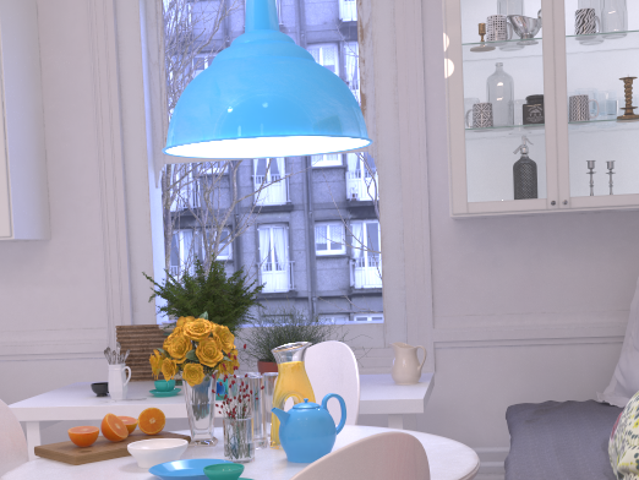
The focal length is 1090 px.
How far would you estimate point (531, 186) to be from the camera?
418 centimetres

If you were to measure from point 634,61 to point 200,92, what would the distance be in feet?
6.61

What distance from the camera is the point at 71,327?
4873 millimetres

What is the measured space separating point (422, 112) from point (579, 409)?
1.40m

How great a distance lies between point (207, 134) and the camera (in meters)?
2.72

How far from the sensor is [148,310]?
4.86m

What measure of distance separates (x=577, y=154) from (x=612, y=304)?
28.8 inches

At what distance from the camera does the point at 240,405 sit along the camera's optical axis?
2.62 metres

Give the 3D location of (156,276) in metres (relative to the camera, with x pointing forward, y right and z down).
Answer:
(4.88, -0.74, 0.16)

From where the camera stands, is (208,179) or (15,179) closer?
(15,179)

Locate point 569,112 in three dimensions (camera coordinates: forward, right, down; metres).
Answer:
(4.16, 0.94, -0.48)

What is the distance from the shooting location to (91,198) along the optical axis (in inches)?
191

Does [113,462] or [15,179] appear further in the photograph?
[15,179]

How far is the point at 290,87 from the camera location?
2731mm

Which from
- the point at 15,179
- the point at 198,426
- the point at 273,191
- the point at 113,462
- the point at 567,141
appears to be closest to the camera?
the point at 113,462

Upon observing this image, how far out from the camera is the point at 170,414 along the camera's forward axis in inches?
148

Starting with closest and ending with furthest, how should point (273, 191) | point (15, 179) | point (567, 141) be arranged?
point (567, 141) < point (15, 179) < point (273, 191)

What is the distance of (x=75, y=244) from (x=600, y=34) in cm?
239

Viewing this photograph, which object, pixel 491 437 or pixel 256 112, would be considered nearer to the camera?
pixel 256 112

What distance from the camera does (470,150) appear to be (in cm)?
422

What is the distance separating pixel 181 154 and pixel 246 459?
3.08ft

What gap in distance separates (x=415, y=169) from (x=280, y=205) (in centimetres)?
357

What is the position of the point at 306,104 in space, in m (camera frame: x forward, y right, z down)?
(2.73, -0.03, -0.33)
